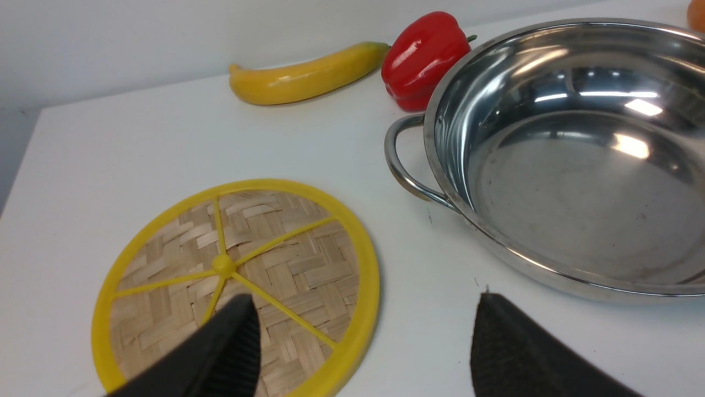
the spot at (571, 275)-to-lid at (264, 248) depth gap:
9.3 centimetres
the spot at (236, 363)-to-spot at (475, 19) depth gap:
49.3 centimetres
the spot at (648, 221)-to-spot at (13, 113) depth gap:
18.4 centimetres
